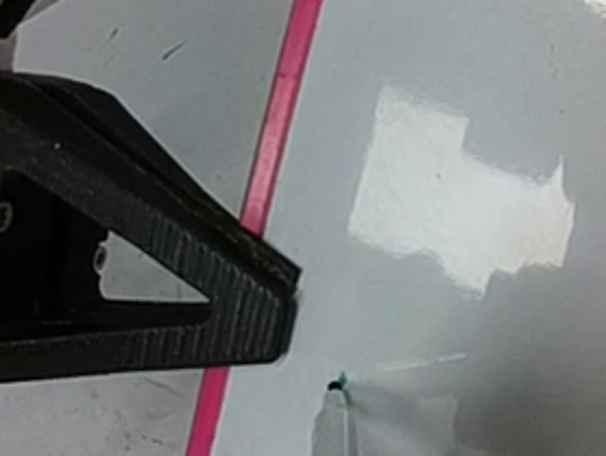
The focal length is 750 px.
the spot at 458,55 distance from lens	121 mm
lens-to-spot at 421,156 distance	127 mm
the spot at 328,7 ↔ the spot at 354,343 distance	62 mm
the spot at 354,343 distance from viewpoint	139 mm
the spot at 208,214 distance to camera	145 mm
